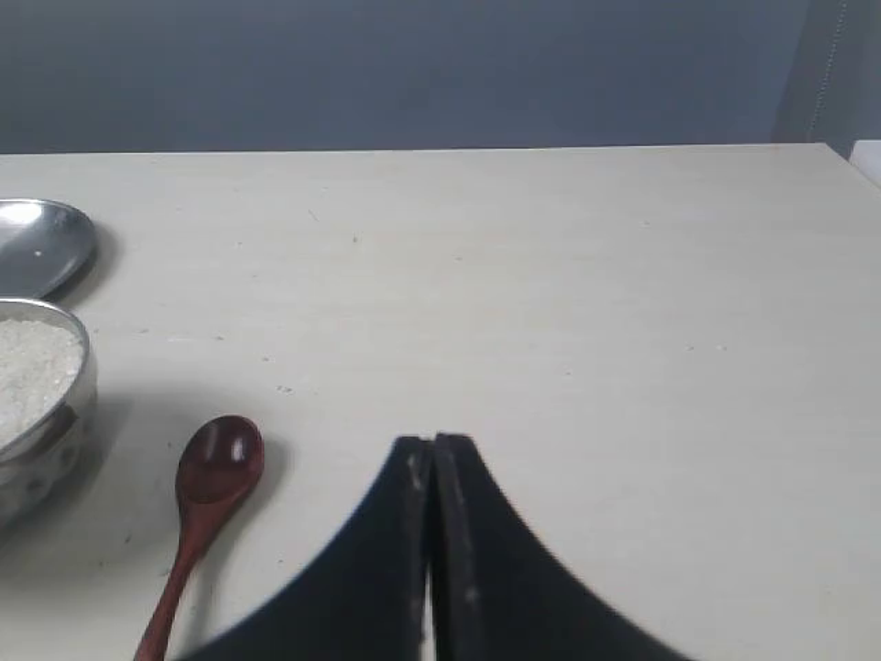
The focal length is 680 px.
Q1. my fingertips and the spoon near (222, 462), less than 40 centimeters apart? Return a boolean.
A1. true

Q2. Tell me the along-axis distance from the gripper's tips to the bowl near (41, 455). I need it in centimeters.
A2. 14.5 centimeters

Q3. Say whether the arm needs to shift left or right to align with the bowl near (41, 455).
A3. left

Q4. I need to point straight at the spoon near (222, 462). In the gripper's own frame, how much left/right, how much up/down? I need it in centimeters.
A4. left 10.1 centimeters, then down 11.3 centimeters

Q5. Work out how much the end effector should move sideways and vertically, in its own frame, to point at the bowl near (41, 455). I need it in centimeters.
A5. left 16.3 centimeters, then down 8.7 centimeters

